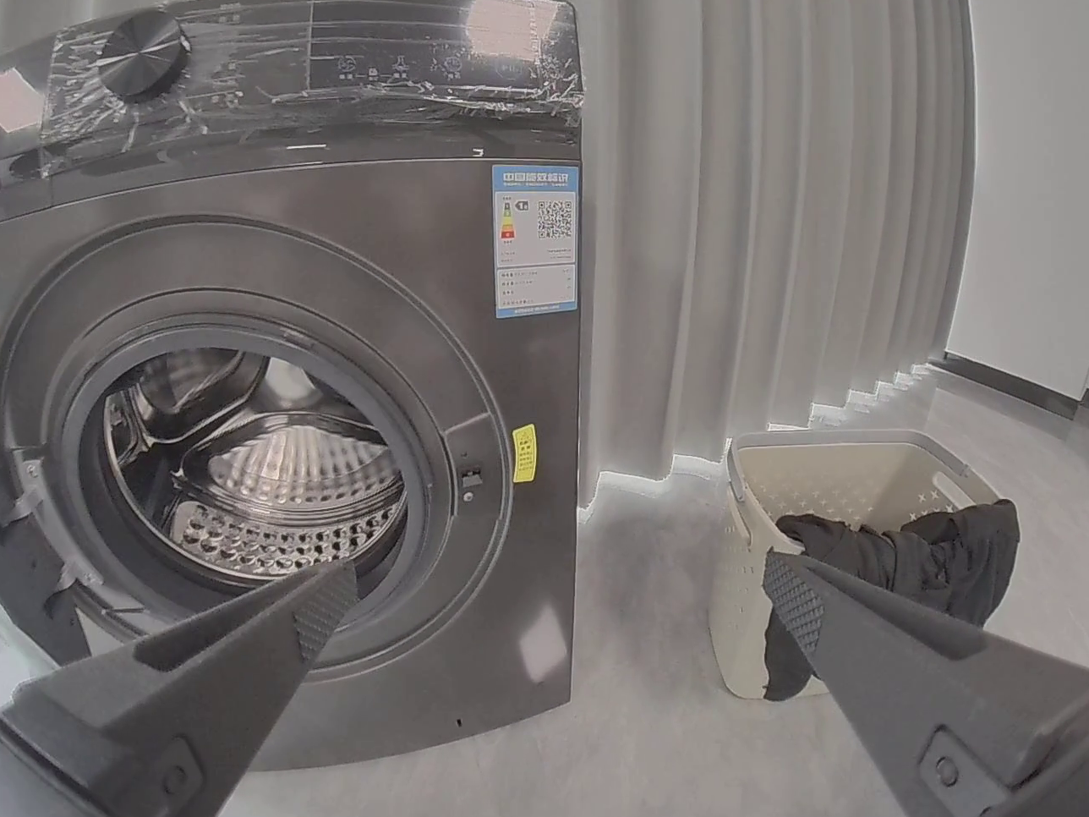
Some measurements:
> Tell me the distance from the viewpoint to the blue-and-white label.
Approximately 31.2 cm.
> How far does the white pleated curtain sit from the blue-and-white label?
Approximately 80.7 cm.
> Which is farther out, the yellow sticker or the white pleated curtain?
The white pleated curtain.
> Length of the blue-and-white label (longest side)?
Approximately 10.9 cm.
